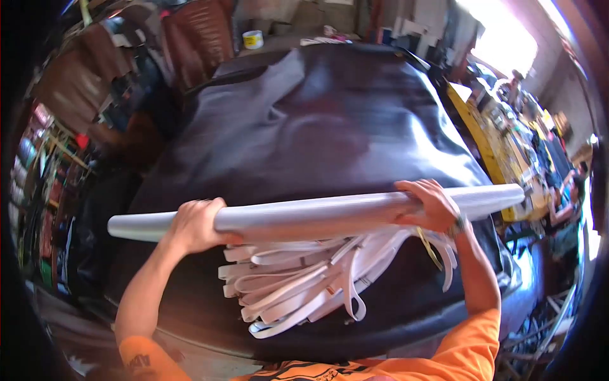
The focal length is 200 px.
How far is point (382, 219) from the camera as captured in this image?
35.0 cm

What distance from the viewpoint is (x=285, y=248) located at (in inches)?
14.83

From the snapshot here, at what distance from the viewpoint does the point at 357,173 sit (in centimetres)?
41.9

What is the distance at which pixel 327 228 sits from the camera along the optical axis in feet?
1.177

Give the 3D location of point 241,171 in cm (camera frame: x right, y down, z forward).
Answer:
(-15.7, -3.9, 44.5)

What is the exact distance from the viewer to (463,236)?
10.41 inches

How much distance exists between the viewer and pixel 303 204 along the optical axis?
13.83 inches

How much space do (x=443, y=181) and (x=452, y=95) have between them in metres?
1.304

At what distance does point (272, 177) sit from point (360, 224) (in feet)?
0.686

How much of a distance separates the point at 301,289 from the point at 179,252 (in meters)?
0.248

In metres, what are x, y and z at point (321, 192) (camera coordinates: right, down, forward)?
(0.026, 0.009, 0.374)

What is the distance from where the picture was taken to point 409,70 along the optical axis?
74.2 centimetres

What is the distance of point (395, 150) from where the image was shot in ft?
1.577

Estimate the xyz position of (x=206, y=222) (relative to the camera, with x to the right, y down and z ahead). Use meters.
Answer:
(-0.184, 0.062, 0.314)

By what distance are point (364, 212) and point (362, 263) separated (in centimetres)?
13.0

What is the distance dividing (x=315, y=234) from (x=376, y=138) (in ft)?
1.081

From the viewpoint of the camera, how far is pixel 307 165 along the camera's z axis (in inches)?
17.35
